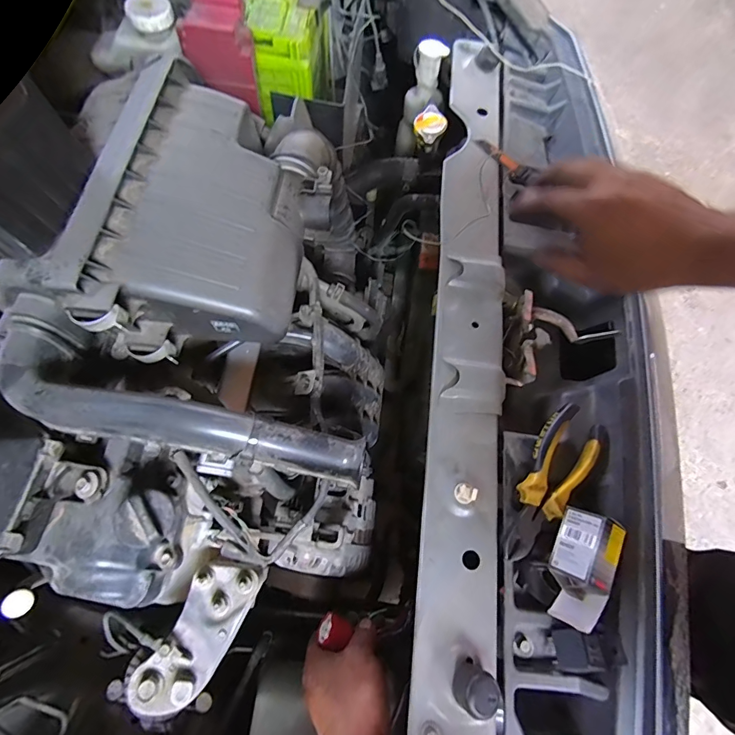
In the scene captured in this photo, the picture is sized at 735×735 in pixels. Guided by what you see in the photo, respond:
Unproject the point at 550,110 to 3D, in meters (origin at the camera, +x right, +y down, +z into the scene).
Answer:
(0.262, -0.369, 0.584)

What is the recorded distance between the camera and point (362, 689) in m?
0.343

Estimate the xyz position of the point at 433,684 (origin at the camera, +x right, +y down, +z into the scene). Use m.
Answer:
(0.052, 0.250, 0.321)

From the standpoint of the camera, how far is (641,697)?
318 mm

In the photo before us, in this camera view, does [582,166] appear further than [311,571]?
No

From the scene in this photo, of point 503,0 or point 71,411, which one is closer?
point 71,411

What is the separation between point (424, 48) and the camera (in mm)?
572

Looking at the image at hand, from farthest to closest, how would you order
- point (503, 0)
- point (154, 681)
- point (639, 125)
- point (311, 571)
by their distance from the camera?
1. point (639, 125)
2. point (503, 0)
3. point (311, 571)
4. point (154, 681)

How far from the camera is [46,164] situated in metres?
0.299

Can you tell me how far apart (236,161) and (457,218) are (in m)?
0.257

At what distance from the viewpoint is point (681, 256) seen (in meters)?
0.308

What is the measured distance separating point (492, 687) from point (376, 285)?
0.471 meters

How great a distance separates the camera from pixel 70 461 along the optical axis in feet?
1.166

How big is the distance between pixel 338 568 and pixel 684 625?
1.095 feet

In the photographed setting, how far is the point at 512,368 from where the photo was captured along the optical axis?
448mm

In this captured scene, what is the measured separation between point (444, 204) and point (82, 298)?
15.47 inches

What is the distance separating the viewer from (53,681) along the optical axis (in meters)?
0.463

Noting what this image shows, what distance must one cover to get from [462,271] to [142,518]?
0.392m

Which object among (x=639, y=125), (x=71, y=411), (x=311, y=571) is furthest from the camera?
(x=639, y=125)

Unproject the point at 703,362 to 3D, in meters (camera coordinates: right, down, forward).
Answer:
(1.090, -0.017, 1.316)

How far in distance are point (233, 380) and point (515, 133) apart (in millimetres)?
517

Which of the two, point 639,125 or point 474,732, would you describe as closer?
point 474,732

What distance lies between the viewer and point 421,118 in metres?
0.538
